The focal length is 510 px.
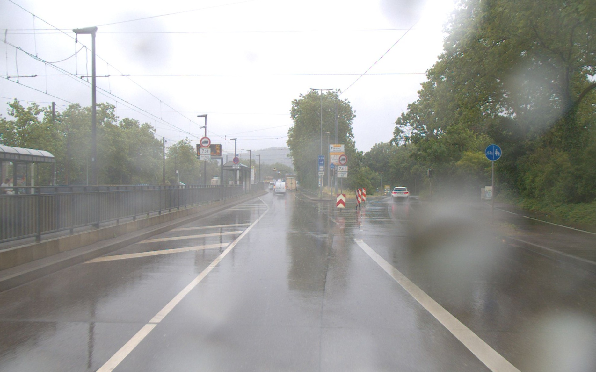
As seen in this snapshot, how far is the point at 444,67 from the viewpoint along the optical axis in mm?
26572

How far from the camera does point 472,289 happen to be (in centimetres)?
784

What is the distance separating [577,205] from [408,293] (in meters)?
17.9

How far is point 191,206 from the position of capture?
23033 millimetres

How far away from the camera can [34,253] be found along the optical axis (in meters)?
8.92

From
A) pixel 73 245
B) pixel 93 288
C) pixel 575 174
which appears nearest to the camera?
pixel 73 245

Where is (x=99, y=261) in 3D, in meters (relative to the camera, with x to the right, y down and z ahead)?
(-3.78, 1.39, 9.87)

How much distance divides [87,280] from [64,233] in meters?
1.42

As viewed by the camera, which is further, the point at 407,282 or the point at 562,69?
the point at 562,69

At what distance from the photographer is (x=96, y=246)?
37.0 ft

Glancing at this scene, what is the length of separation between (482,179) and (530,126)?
20670 mm

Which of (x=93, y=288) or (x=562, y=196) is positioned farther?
(x=562, y=196)

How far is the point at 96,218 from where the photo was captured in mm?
12080

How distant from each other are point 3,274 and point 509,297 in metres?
7.41

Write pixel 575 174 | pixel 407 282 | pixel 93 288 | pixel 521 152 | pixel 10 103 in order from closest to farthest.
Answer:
1. pixel 407 282
2. pixel 93 288
3. pixel 575 174
4. pixel 521 152
5. pixel 10 103

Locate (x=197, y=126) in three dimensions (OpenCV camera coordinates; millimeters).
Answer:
(-5498, -3097, 28169)

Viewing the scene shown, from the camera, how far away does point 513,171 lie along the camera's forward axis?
38.3 m

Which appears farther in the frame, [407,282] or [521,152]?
[521,152]

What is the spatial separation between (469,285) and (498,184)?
43.2m

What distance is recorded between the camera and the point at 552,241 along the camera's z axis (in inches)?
527

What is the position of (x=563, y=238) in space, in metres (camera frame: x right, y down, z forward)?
(7.21, 1.36, 13.93)

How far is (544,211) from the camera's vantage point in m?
26.5

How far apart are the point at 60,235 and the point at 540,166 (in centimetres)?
2864
